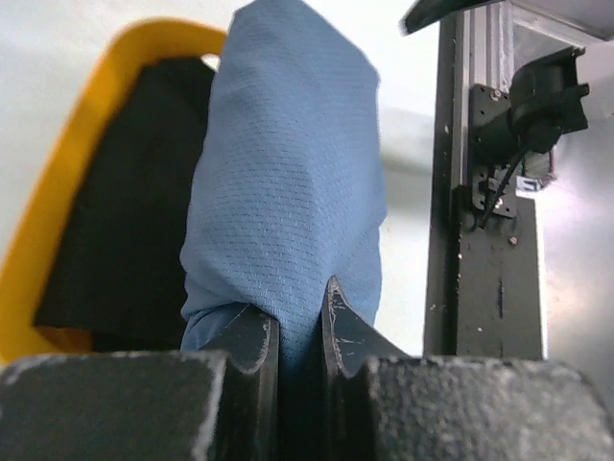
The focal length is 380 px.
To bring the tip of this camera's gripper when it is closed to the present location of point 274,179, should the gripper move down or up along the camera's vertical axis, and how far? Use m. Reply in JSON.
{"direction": "up", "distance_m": 0.037}

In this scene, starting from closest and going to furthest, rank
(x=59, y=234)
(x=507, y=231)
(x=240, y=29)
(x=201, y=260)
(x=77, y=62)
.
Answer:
(x=201, y=260) → (x=240, y=29) → (x=59, y=234) → (x=77, y=62) → (x=507, y=231)

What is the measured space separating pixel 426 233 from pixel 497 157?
5.64 inches

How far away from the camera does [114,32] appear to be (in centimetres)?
42.5

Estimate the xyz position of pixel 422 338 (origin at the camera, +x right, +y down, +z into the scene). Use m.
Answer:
(0.122, 0.112, 0.424)

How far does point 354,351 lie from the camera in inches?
3.20

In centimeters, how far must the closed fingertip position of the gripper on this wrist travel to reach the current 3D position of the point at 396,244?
31.4

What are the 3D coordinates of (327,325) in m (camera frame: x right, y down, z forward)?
(0.003, 0.021, 0.094)

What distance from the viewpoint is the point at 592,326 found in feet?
1.598

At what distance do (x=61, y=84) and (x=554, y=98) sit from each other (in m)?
0.527

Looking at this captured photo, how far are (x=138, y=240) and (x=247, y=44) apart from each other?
0.645ft

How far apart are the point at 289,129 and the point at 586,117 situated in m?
0.394

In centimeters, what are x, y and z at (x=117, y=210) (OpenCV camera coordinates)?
(-15.4, -2.4, 28.1)

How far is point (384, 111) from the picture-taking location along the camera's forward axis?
49.6cm

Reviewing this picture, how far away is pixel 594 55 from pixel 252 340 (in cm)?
45.7

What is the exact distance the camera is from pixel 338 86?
145 mm

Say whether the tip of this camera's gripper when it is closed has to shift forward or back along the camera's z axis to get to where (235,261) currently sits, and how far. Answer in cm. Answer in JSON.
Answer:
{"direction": "back", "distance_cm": 4.3}

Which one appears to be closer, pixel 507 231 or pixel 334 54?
pixel 334 54

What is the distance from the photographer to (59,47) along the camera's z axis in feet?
1.320

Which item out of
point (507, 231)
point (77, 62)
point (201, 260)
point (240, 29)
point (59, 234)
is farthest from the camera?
point (507, 231)

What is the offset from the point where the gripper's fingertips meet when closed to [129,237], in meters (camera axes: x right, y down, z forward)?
(-0.141, -0.020, 0.131)

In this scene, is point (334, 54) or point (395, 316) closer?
point (334, 54)

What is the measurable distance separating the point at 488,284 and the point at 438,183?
0.144 m

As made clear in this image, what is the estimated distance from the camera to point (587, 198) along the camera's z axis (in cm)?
54.9

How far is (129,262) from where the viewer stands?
0.275 m

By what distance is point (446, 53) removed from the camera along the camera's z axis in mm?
568

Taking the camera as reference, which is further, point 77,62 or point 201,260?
point 77,62
